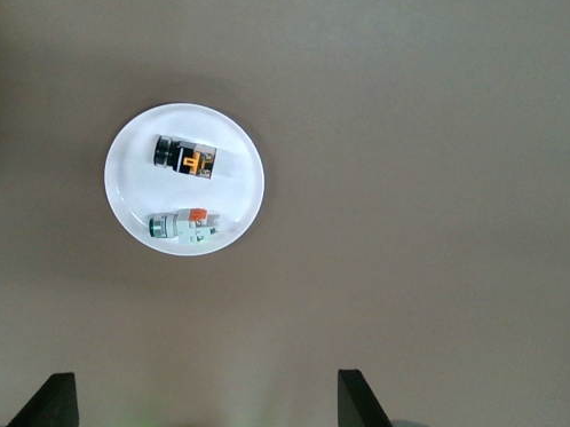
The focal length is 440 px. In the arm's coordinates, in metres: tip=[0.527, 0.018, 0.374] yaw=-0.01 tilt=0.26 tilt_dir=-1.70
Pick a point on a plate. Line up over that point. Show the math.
Plate: pixel (143, 190)
Going straight down, the gripper lands at: (232, 152)
Gap right in the picture ≈ -0.108 m
Gap up in the picture ≈ -0.047 m
Picture right, in the arm's axes = (cos(yaw), sin(yaw)) = (cos(-0.01), sin(-0.01)) = (1.000, -0.010)
Picture up, in the arm's axes = (-sin(yaw), cos(yaw)) = (0.010, 1.000)
Move = gap right × picture right + gap up × picture up = -0.108 × (1.000, -0.010) + (-0.047) × (0.010, 1.000) = (-0.108, -0.046) m
Target = tip + move = (0.527, 0.018) + (-0.108, -0.046) = (0.419, -0.028) m
Distance to move = √((-0.108)² + (-0.046)²) = 0.117 m
Already lined up (within 0.02 m)? 0.117 ≥ 0.02, so no
